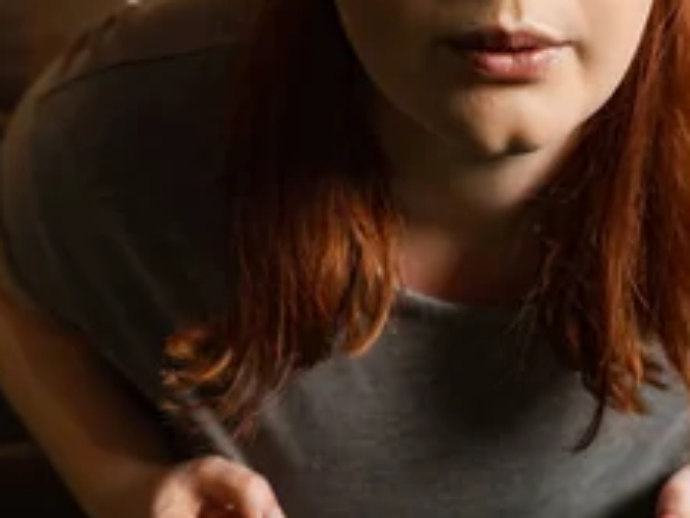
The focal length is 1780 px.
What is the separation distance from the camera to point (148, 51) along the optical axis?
0.73 m

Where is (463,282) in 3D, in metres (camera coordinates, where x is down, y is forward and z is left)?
(0.01, 0.70, -0.05)

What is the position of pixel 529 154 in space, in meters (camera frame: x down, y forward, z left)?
(-0.04, 0.65, -0.07)

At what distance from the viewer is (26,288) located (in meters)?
0.78

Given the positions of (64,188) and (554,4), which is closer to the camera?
(554,4)

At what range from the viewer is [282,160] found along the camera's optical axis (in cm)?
67

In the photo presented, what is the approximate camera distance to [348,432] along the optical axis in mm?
713

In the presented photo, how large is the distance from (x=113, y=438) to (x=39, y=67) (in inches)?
35.4

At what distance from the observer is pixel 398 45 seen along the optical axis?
0.59m

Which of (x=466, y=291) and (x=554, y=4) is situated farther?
(x=466, y=291)

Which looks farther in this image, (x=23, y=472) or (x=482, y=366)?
(x=23, y=472)

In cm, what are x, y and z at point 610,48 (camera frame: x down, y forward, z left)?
(-7, 59, -9)

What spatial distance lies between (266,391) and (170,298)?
7cm

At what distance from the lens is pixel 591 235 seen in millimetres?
661

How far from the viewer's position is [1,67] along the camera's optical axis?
5.22 ft

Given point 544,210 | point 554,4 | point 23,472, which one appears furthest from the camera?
point 23,472

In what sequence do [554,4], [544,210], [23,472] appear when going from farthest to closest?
[23,472]
[544,210]
[554,4]

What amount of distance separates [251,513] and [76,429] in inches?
5.2

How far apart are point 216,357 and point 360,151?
0.10 metres

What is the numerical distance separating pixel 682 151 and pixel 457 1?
0.42 ft

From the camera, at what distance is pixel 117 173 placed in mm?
717

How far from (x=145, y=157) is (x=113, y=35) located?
0.07 m

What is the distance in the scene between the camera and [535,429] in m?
0.72
